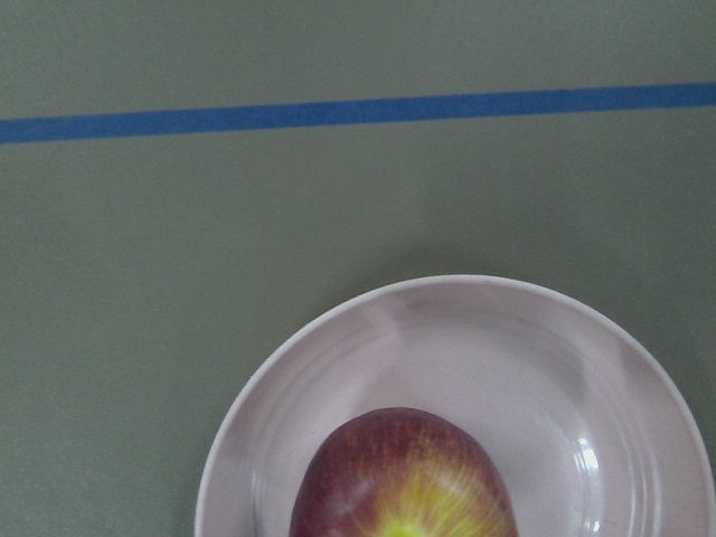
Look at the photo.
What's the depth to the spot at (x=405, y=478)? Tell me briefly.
The camera is 6 inches from the spot at (x=405, y=478).
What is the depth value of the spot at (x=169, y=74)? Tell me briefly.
Somewhere near 9 inches.
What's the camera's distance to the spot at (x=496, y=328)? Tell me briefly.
Approximately 8 inches.
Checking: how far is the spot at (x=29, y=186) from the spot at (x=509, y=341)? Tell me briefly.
Just about 8 inches.
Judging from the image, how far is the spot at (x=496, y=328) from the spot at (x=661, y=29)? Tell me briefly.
I'd say 6 inches.
